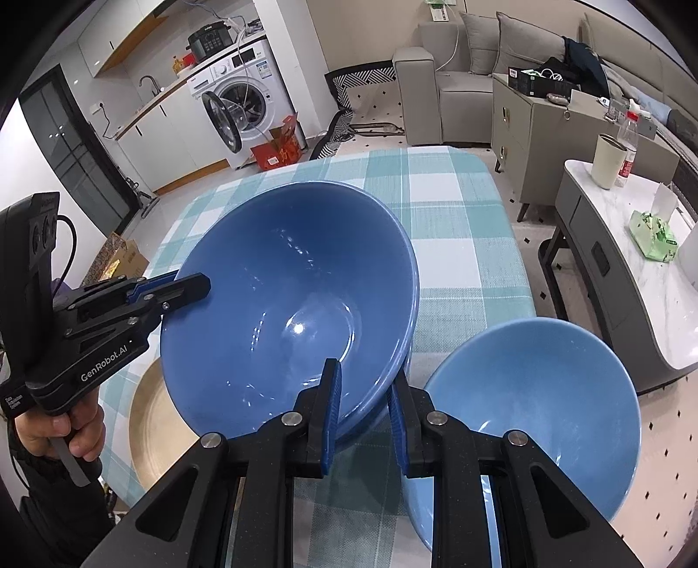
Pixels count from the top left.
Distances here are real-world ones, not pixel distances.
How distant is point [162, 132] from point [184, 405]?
~2420 mm.

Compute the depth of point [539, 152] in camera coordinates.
~568 mm.

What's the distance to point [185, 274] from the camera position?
~164 mm.

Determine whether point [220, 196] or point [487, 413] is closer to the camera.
Point [487, 413].

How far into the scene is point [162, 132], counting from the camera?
~1368 mm.

